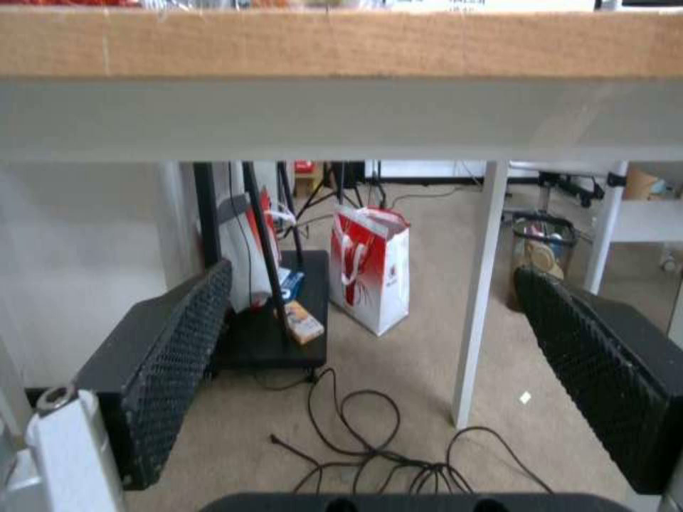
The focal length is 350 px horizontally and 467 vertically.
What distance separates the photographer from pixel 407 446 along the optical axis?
93.1 centimetres

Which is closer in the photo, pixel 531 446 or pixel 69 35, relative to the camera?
pixel 69 35

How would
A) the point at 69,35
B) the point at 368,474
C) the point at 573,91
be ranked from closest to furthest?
the point at 69,35 < the point at 573,91 < the point at 368,474

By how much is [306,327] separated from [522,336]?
819 millimetres

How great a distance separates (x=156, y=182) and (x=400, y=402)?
0.825m

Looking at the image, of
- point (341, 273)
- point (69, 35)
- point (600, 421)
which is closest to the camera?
point (600, 421)

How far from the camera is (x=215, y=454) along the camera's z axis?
0.906m

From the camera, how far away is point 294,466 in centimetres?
88.2

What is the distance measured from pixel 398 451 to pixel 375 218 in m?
0.668

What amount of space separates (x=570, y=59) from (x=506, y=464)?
3.042 ft

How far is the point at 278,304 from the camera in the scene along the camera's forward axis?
1.093 m

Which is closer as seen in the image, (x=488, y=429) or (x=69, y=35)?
(x=69, y=35)

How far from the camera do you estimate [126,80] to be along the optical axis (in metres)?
0.148

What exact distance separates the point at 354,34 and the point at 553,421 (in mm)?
1126

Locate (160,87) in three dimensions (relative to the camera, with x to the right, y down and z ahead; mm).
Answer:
(-87, -61, 162)

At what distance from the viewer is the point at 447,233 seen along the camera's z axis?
7.004 feet

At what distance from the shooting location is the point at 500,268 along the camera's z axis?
69.65 inches

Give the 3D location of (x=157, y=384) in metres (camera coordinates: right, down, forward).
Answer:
(-0.040, 0.021, 0.074)

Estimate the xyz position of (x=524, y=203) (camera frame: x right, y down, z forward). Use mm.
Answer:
(1375, -305, 2620)

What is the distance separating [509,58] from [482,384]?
1.098m

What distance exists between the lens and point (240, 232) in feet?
3.698

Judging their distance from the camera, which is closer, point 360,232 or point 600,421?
point 600,421

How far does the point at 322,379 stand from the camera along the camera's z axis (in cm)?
112.7
